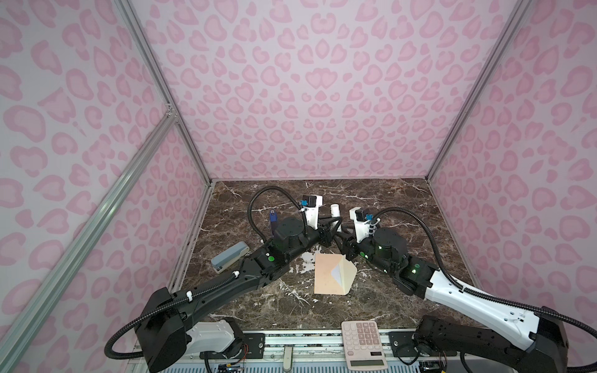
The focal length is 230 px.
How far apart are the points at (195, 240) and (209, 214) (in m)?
0.133
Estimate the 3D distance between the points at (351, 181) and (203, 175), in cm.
77.5
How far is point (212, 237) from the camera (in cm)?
101.4
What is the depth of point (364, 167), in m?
1.222
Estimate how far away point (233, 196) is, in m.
1.164
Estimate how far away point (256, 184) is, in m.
1.217
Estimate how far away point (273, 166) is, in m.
1.213
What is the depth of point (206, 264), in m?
0.938
